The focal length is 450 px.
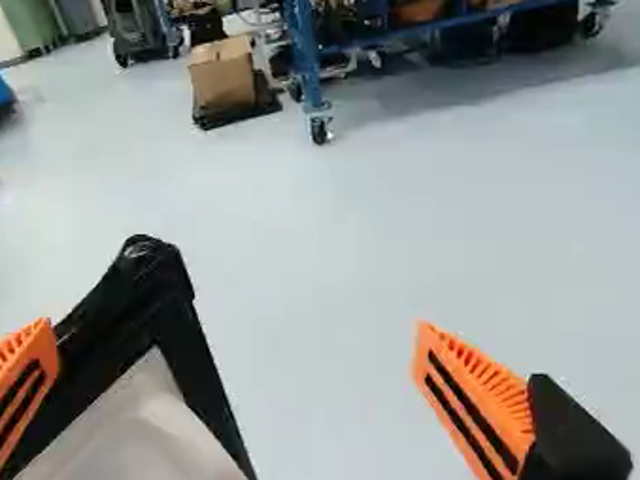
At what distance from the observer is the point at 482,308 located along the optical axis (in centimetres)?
126.0

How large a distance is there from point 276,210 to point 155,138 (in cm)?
125.1

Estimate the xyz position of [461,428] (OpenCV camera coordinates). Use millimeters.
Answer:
(45, 62, 158)

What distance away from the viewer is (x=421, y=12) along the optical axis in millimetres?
2214

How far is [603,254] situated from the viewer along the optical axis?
1.39 metres

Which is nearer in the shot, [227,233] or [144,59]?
[227,233]

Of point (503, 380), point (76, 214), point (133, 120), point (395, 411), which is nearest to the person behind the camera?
point (503, 380)

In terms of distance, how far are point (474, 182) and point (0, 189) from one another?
2.44 meters

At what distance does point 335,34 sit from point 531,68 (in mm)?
1089

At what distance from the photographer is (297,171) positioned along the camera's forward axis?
201.7 cm

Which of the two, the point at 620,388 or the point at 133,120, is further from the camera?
the point at 133,120

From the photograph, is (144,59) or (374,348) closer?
(374,348)

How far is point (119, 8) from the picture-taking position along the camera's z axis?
402.4cm

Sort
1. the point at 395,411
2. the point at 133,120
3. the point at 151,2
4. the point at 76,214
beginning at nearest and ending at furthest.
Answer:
the point at 395,411
the point at 76,214
the point at 133,120
the point at 151,2

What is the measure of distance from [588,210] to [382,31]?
123.4cm

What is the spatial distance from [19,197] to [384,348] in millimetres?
2104

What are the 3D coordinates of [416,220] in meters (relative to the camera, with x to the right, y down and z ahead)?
(0.318, -0.065, 1.617)

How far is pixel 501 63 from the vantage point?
2.73 metres

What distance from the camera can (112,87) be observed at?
12.229 ft

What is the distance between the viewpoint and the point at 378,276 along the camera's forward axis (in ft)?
4.59

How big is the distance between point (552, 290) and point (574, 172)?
0.64 meters

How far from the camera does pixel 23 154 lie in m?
2.72

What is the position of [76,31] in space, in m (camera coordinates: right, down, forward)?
(-3.488, -3.008, 5.930)
